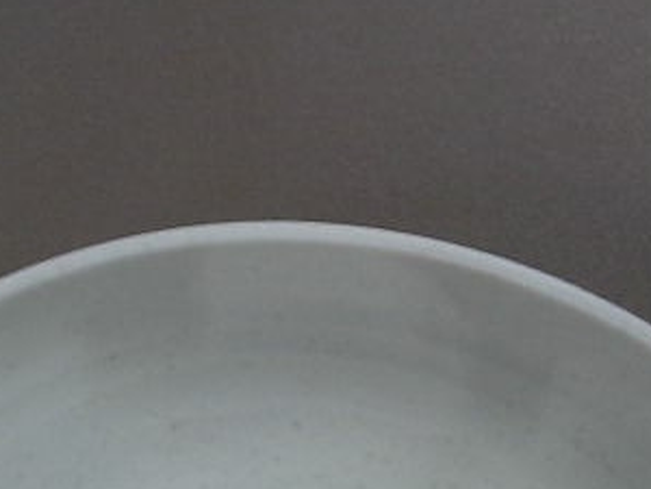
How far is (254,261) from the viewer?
0.477 feet

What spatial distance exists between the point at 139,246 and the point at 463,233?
5.6 centimetres

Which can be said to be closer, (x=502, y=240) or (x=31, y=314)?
(x=31, y=314)

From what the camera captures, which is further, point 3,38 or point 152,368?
point 3,38

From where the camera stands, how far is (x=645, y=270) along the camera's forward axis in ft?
0.55

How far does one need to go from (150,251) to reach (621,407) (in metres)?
0.07

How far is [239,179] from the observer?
17.1cm

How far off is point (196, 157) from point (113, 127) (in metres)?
0.01

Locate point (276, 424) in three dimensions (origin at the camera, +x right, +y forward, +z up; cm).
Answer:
(-0.8, 15.8, -2.9)

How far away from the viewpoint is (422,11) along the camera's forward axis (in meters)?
0.17

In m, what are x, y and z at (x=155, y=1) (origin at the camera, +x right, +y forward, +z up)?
(-0.029, 0.175, 0.042)

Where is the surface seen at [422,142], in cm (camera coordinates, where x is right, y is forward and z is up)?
(1.6, 17.1, 1.7)

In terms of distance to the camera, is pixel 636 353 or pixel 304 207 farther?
pixel 304 207

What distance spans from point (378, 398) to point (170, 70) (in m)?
0.07

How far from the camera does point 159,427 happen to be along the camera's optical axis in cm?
15.7

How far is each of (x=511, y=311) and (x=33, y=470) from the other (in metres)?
0.08

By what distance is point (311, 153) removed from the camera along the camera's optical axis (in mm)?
171

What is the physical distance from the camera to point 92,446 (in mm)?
156

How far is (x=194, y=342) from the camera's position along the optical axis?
0.15 m

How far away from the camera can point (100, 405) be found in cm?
15.5

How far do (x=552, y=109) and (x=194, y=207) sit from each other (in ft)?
0.20
